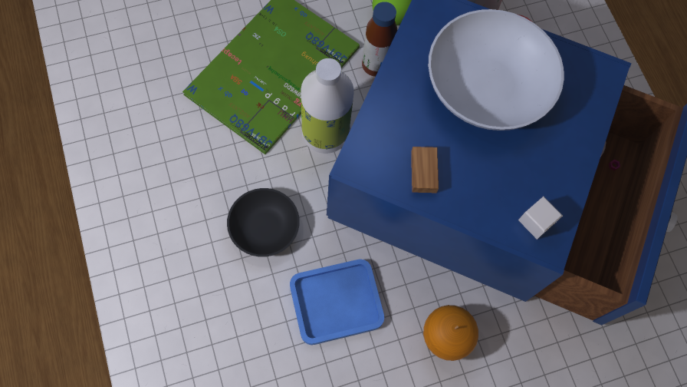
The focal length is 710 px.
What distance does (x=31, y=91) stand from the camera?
1.946 m

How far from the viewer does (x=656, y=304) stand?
0.947 m

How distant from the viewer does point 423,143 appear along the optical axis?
851 millimetres

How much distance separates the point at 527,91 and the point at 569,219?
0.166 meters

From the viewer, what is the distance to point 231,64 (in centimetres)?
103.3

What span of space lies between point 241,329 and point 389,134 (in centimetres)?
31.0

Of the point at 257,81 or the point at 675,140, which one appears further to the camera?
the point at 257,81

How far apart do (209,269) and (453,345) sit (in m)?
0.328

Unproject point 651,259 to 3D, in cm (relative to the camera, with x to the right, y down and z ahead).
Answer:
(35.4, 7.5, 82.2)

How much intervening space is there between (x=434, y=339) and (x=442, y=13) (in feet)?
1.349

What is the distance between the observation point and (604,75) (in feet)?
2.937

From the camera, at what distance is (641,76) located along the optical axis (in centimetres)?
106.8

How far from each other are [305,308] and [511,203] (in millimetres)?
294

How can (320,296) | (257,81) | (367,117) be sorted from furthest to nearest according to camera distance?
1. (257,81)
2. (320,296)
3. (367,117)

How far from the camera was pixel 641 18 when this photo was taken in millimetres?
2119

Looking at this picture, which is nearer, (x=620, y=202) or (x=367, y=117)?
(x=367, y=117)

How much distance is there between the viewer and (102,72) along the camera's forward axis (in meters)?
1.030

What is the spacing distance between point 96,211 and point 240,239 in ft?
0.656

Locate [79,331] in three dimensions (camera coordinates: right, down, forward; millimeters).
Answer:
(-639, 333, 1729)

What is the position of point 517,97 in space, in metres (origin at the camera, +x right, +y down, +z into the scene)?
(0.213, -0.117, 0.874)

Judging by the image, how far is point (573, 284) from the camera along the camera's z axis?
845 mm

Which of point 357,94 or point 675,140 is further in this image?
point 357,94

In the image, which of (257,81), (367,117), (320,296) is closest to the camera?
(367,117)
